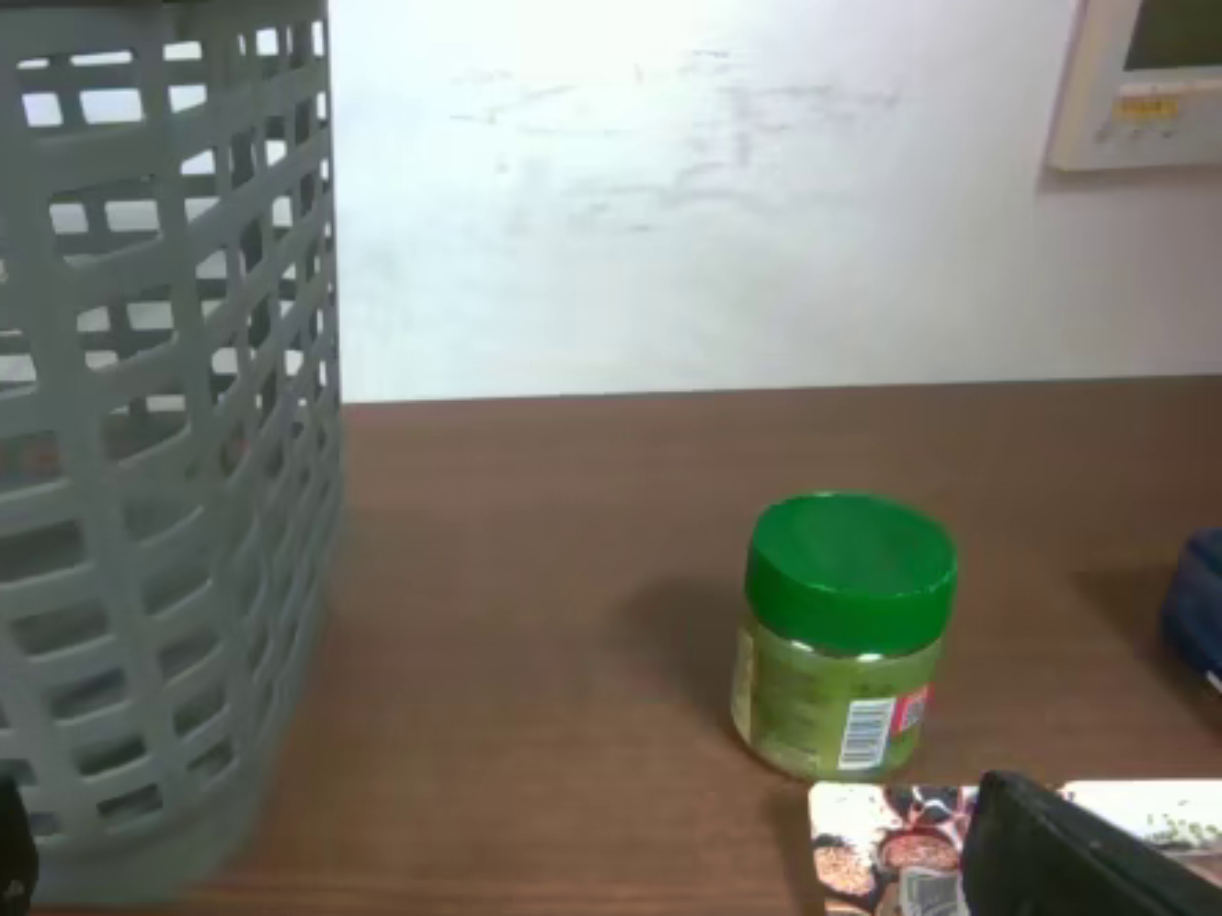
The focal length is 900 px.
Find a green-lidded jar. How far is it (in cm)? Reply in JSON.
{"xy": [850, 580], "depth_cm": 27.5}
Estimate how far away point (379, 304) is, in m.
0.593
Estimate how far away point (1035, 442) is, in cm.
53.3
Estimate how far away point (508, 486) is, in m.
0.508
